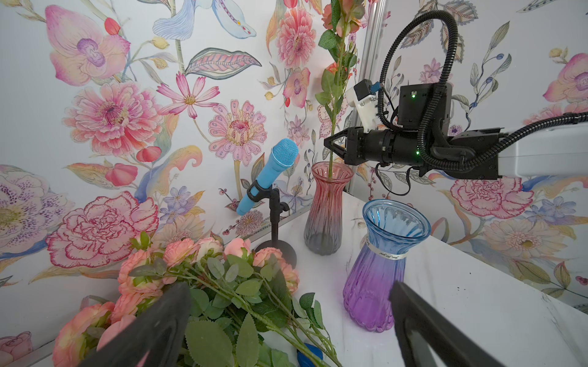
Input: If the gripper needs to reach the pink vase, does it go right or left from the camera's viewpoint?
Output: right
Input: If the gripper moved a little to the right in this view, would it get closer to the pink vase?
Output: yes
